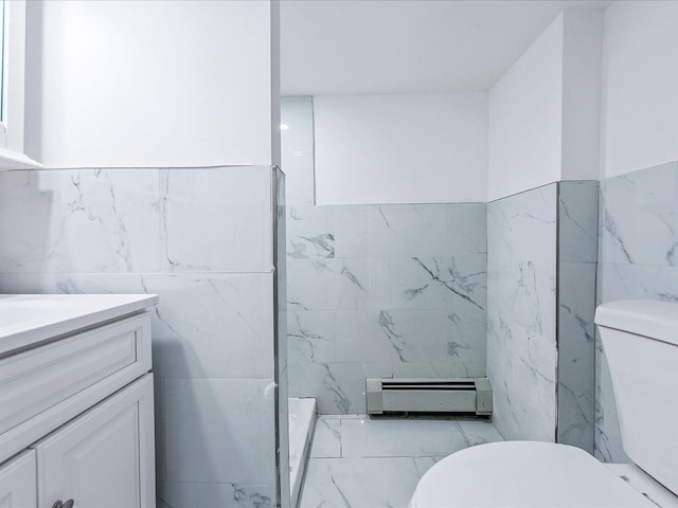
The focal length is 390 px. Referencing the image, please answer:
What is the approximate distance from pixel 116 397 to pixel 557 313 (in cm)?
169

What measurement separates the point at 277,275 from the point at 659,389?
3.55 ft

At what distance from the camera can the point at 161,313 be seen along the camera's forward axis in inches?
47.2

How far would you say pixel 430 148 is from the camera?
2.57 metres

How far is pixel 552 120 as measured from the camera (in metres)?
1.79

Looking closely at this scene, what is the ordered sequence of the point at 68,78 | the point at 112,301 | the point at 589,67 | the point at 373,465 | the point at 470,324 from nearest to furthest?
the point at 112,301 < the point at 68,78 < the point at 589,67 < the point at 373,465 < the point at 470,324

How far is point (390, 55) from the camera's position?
207 centimetres

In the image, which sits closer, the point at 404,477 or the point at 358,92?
the point at 404,477

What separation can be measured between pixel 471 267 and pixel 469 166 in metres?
0.66

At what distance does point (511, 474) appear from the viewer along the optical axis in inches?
40.4

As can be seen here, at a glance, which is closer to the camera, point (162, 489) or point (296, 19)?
point (162, 489)

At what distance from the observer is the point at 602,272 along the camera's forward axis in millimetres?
1682

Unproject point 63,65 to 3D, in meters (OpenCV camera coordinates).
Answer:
(-0.85, -0.58, 1.21)

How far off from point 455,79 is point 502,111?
346 mm

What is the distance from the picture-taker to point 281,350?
128 centimetres

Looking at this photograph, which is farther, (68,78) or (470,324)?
(470,324)

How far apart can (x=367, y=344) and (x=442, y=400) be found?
582 millimetres

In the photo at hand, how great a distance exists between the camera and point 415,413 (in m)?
2.56

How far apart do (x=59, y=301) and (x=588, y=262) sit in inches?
76.9

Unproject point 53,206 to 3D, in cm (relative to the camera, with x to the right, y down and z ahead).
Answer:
(-88, -14, 120)

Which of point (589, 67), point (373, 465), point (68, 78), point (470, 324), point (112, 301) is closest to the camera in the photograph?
point (112, 301)

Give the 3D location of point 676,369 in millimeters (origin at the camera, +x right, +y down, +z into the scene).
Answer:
(834, 287, 968)

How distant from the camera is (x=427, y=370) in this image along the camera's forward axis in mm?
2545
